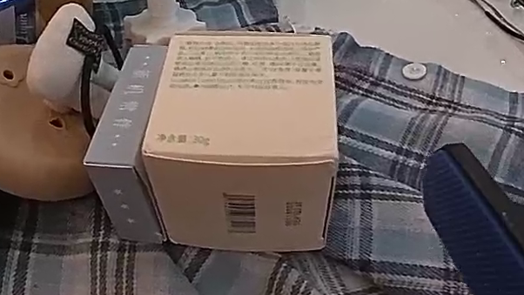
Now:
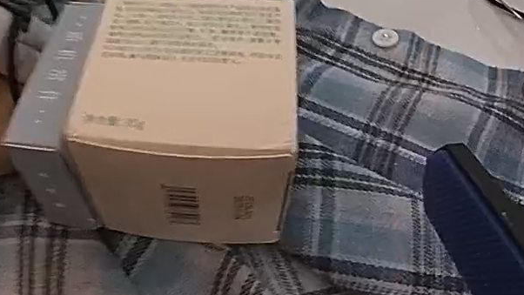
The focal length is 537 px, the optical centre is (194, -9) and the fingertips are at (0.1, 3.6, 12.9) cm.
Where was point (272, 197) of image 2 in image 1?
[318, 204]
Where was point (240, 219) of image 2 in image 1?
[290, 225]
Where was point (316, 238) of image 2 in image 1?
[357, 243]
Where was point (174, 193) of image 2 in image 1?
[234, 201]
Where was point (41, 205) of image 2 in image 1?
[112, 223]
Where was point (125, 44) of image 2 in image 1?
[189, 77]
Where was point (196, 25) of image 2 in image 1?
[248, 59]
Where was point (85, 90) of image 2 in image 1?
[156, 116]
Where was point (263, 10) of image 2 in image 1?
[305, 45]
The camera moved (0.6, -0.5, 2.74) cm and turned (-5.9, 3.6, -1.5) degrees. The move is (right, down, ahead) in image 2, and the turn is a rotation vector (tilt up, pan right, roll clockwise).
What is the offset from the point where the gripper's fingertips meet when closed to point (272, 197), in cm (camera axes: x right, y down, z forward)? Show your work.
Match in image 1: (318, 204)
Lens distortion: too large to triangulate
Depth by eye: about 13.6 cm
Right of the camera: about 2.1 cm
Down from the camera: about 5.6 cm
From the fingertips = (right, down, depth) - fingertips = (2.1, 5.6, 13.6) - (0.1, 3.6, 12.9) = (2.0, 2.0, 0.7) cm
Would closing now pinch that exact spot? no
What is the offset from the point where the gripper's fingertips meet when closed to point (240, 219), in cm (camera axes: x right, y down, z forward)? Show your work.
Match in image 1: (290, 225)
Lens distortion: too large to triangulate
Depth by eye: about 14.5 cm
Right of the camera: about 1.3 cm
Down from the camera: about 6.6 cm
From the fingertips = (right, down, depth) - fingertips = (1.3, 6.6, 14.5) - (0.1, 3.6, 12.9) = (1.2, 3.0, 1.6) cm
Would closing now pinch that exact spot? no
